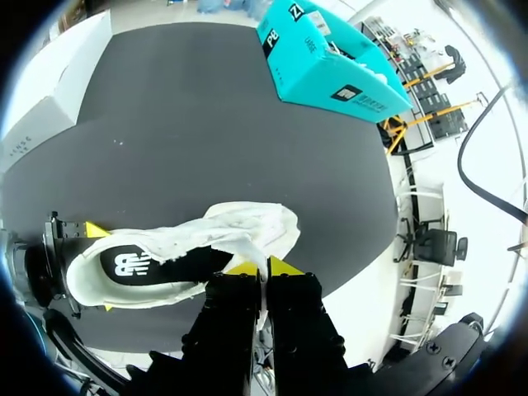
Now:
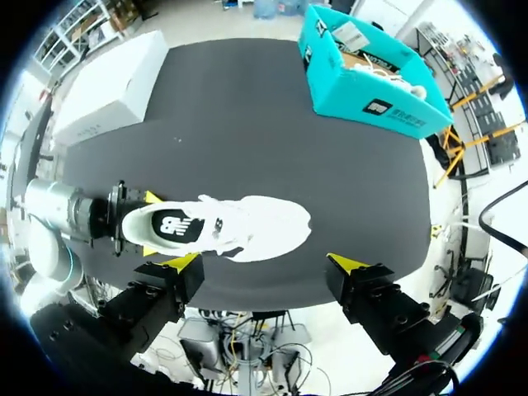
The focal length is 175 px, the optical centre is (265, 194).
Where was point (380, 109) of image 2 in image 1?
[349, 95]
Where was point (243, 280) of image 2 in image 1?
hidden
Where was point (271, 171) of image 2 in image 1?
[241, 169]
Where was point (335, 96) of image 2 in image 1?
[308, 81]
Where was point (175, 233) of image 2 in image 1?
[135, 273]
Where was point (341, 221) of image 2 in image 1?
[323, 214]
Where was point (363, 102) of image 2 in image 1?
[335, 88]
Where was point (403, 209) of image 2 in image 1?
[373, 192]
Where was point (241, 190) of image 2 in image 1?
[209, 198]
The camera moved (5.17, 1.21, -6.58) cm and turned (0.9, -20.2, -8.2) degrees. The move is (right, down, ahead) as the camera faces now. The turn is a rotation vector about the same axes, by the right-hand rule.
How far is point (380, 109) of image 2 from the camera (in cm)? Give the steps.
Same point in image 1: (349, 95)
Lens distortion: too large to triangulate
Depth by eye ~ 28.3 cm
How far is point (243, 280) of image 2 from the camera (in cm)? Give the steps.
Same point in image 1: hidden, so can't triangulate
Depth by eye ~ 30.1 cm
